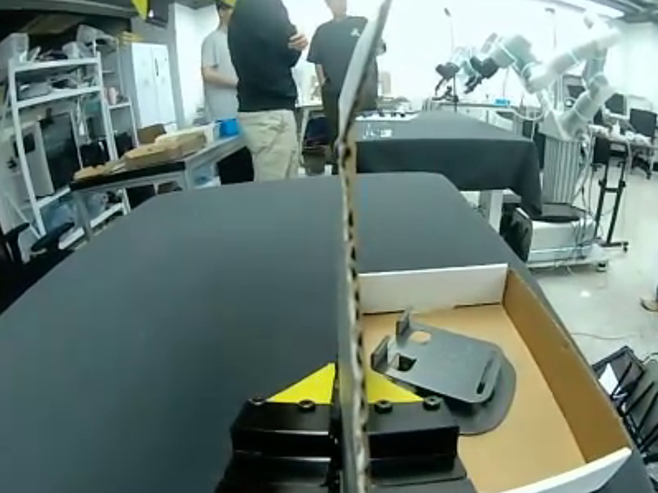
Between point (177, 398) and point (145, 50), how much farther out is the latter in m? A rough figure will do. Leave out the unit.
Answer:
2.9
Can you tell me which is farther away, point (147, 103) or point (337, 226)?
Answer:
point (147, 103)
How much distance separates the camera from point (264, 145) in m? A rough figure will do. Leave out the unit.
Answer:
1.6
